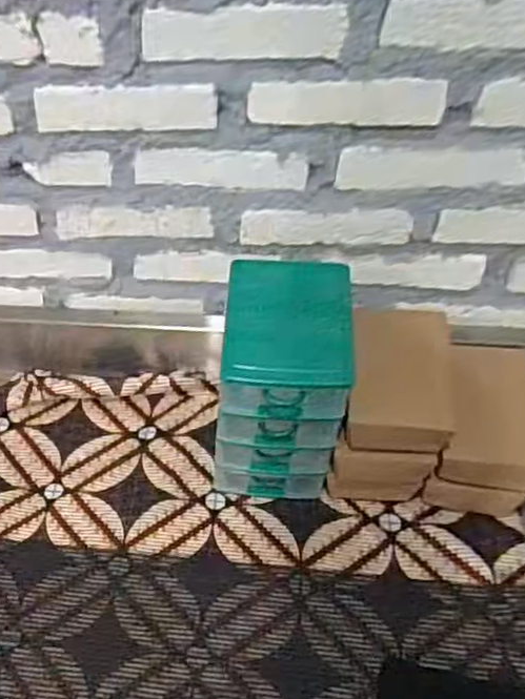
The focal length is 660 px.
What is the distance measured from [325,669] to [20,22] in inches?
28.66

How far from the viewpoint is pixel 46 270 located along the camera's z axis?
36.07 inches

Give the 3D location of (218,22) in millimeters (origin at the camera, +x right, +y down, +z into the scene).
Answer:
(-54, -294, 730)

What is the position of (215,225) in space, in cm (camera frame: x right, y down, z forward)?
(-6.6, -13.8, 86.7)

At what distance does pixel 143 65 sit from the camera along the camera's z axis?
0.75m

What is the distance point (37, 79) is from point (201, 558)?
55.3cm

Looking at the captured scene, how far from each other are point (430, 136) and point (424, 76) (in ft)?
0.20

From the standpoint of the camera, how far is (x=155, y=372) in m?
0.98

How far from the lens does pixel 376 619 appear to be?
72.9 cm

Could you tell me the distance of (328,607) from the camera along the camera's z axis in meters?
0.73

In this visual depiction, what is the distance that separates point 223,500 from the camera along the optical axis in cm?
83.2

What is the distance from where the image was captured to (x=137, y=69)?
75.2 centimetres

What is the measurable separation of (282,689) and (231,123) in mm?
602

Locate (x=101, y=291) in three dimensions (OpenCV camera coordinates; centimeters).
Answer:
(-22.5, -7.3, 92.9)

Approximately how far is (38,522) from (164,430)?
8.82 inches

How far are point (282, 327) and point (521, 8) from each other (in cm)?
32.7

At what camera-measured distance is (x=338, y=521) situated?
2.688 ft

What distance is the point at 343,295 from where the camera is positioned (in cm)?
78.5
